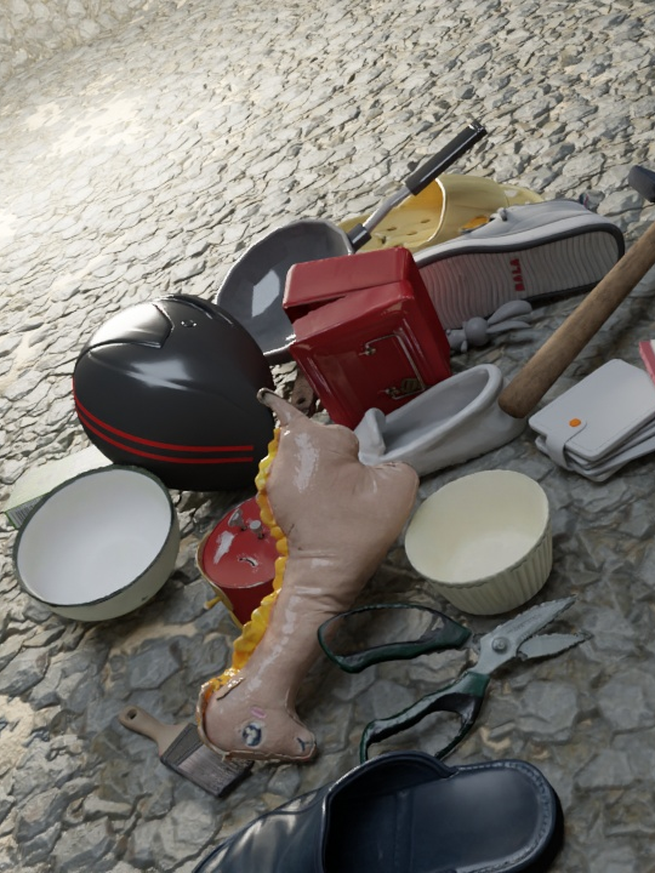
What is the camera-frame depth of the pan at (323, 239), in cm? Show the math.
Edge pixels: (478, 121), (269, 360)
Actual span parallel to the image plane ≈ 33.7 cm
Apparent span = √((478 − 269)² + (360 − 121)²) = 317 px
Focal length ≈ 1110 px
Distance from the camera = focal length × actual span ÷ apparent span = 1110 × 33.7 ÷ 317 = 118.0 cm
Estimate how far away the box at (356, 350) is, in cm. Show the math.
Edge pixels: (326, 258), (391, 412)
Actual span parallel to the image plane ≈ 15.8 cm
Apparent span = √((391 − 326)² + (412 − 258)²) = 167 px
Distance from the camera = focal length × actual span ÷ apparent span = 1110 × 15.8 ÷ 167 = 105.0 cm
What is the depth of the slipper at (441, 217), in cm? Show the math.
Edge pixels: (362, 250), (516, 185)
Actual span parallel to the image plane ≈ 18.7 cm
Apparent span = √((516 − 362)² + (250 − 185)²) = 167 px
Distance from the camera = focal length × actual span ÷ apparent span = 1110 × 18.7 ÷ 167 = 124.3 cm
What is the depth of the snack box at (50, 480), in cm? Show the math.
Edge pixels: (5, 512), (97, 448)
Actual span parallel to the image plane ≈ 11.9 cm
Apparent span = √((97 − 5)² + (512 − 448)²) = 112 px
Distance from the camera = focal length × actual span ÷ apparent span = 1110 × 11.9 ÷ 112 = 117.9 cm
